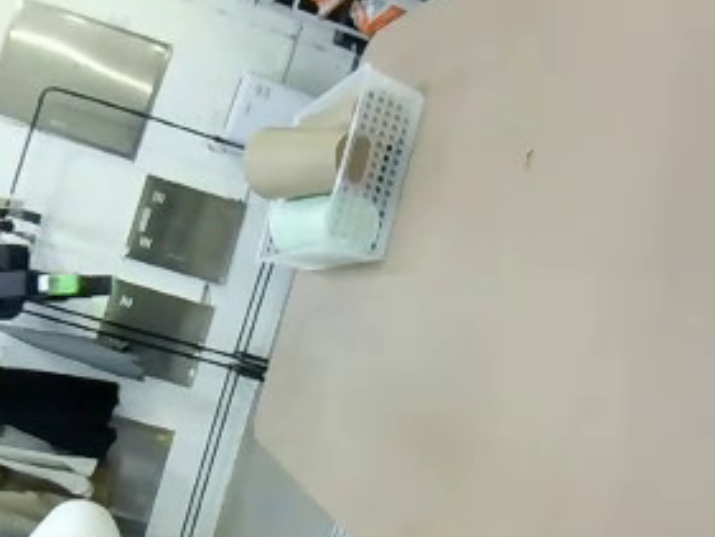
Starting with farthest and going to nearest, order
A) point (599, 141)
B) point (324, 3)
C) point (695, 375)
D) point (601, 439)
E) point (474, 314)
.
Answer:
point (324, 3) → point (474, 314) → point (599, 141) → point (601, 439) → point (695, 375)

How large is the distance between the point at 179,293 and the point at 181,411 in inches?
21.53

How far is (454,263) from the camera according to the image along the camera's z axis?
80.2 centimetres

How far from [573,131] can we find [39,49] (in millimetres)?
3891

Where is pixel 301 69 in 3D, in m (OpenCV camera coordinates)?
(-0.271, -0.977, 4.478)

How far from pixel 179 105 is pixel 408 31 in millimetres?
3321

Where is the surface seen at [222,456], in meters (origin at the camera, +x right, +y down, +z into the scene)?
(-0.639, 0.888, 4.288)

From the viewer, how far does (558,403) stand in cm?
58.6

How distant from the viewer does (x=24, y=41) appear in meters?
4.055

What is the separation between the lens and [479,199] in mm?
792

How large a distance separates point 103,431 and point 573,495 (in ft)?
11.845

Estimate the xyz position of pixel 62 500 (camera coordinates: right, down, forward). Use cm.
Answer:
(-129.8, 100.3, 383.1)

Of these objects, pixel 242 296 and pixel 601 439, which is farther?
pixel 242 296

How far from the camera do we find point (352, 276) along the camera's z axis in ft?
3.445

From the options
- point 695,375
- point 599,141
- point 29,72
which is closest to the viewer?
point 695,375

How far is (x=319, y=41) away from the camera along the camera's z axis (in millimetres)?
4508

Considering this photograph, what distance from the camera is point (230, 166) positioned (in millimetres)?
4352

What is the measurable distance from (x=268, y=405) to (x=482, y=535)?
0.640 m

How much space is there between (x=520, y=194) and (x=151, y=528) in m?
3.839

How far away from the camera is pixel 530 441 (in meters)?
0.602

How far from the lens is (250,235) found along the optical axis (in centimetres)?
431.8

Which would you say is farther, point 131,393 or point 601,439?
point 131,393

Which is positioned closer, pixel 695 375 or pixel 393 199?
pixel 695 375
